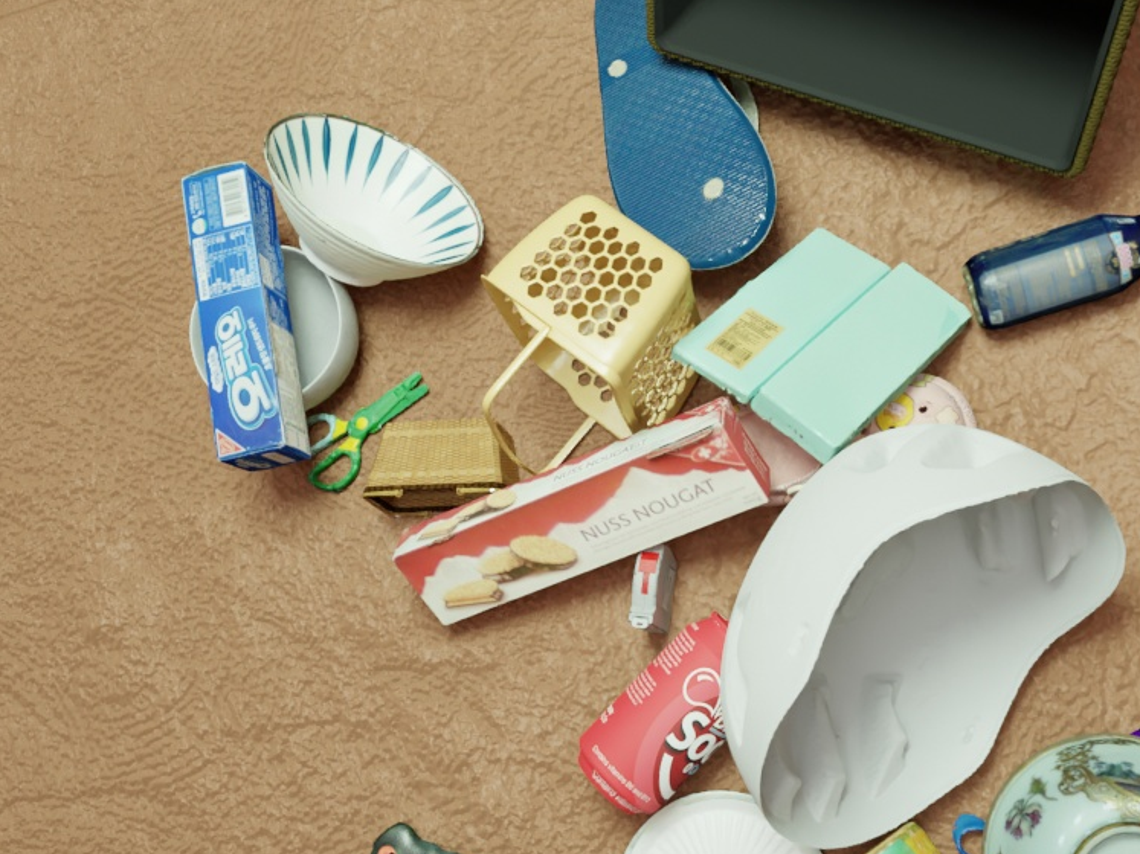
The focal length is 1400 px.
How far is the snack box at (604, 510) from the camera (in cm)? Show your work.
Edges: (411, 586), (754, 446)
Actual size across the line of sight ~ 26.2 cm
Size in the image = sqrt((754 - 411)**2 + (586 - 446)**2) = 370 px
Depth = focal length * actual size / size in the image = 1400 * 26.2 / 370 = 99.1 cm
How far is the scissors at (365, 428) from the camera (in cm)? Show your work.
Edges: (418, 372), (318, 489)
Actual size across the line of sight ~ 12.2 cm
Size in the image = sqrt((418 - 318)**2 + (489 - 372)**2) = 154 px
Depth = focal length * actual size / size in the image = 1400 * 12.2 / 154 = 110.9 cm
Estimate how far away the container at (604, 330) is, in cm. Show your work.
Edges: (589, 195), (589, 423)
Actual size across the line of sight ~ 16.0 cm
Size in the image = 423 - 195 = 228 px
Depth = focal length * actual size / size in the image = 1400 * 16.0 / 228 = 98.2 cm
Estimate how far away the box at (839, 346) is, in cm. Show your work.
Edges: (756, 414), (907, 264)
Actual size across the line of sight ~ 14.7 cm
Size in the image = sqrt((907 - 756)**2 + (414 - 264)**2) = 213 px
Depth = focal length * actual size / size in the image = 1400 * 14.7 / 213 = 96.6 cm
